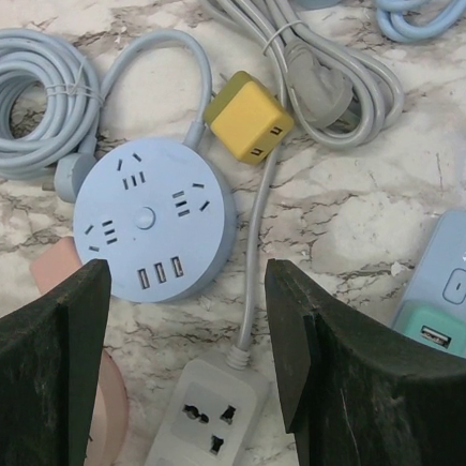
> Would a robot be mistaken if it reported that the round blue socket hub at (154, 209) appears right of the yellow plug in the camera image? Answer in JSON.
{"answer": "yes"}
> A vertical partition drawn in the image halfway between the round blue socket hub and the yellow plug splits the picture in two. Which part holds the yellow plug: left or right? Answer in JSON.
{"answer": "right"}
